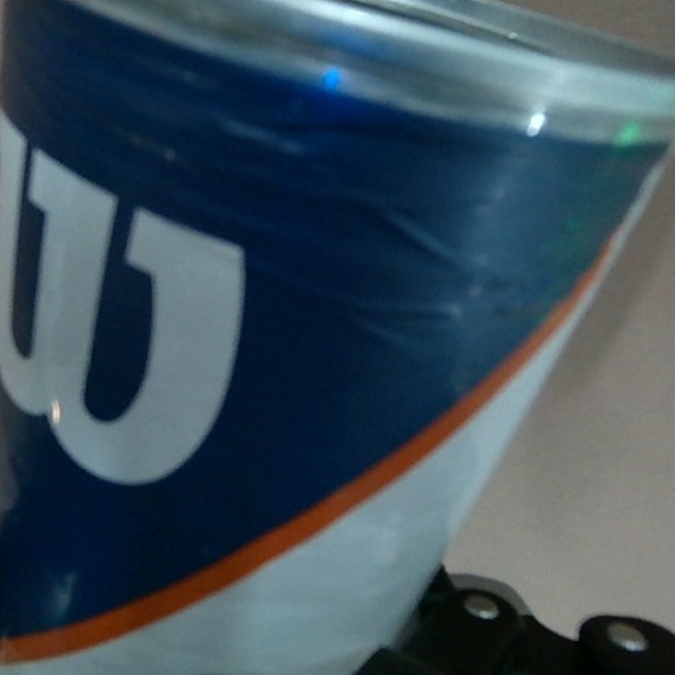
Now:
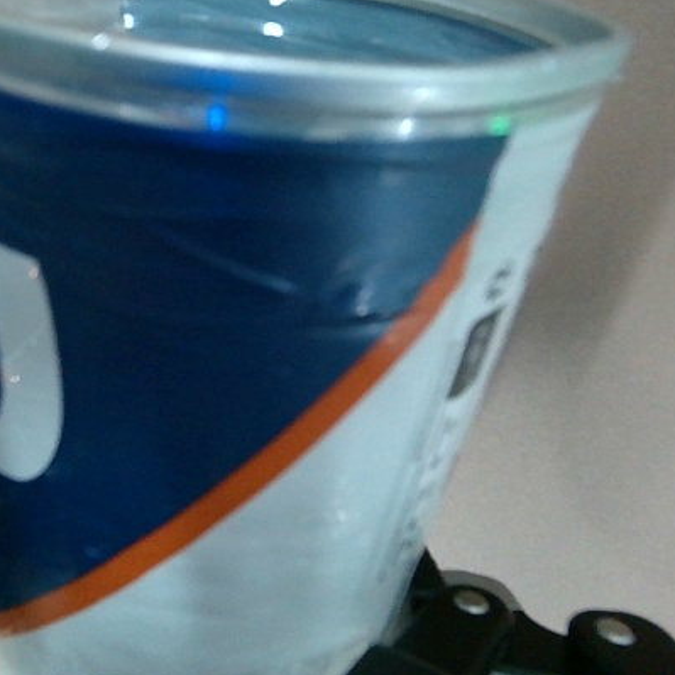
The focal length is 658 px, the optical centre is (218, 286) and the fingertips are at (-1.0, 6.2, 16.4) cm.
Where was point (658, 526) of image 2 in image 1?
[612, 543]
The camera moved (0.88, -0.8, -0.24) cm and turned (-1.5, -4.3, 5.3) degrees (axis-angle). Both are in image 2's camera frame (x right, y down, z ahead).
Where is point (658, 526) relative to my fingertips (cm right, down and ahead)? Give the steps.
Match in image 1: (612, 543)
Lens distortion: small
With the camera's turn undone = (612, 543) rotated by (1.5, 4.3, -5.3) degrees = (701, 495)
Disparity in x = 701 - 658 = 43 px
Pixels from centre = 701 - 218 = 483 px
Depth = (focal length * move right - pixels from centre * move ahead) / disparity = (658 * 0.88 - 483 * (-0.24)) / 43 = (579.04 - (-115.92)) / 43 = 694.96 / 43 = 16.2 cm
Right of the camera: about 11.0 cm
Down from the camera: about 6.0 cm
From the fingertips = (right, down, depth) - fingertips = (11.0, 6.0, 16.2) - (-1.0, 6.2, 16.4) = (12.0, -0.2, -0.2) cm
Would closing now pinch that exact spot? no
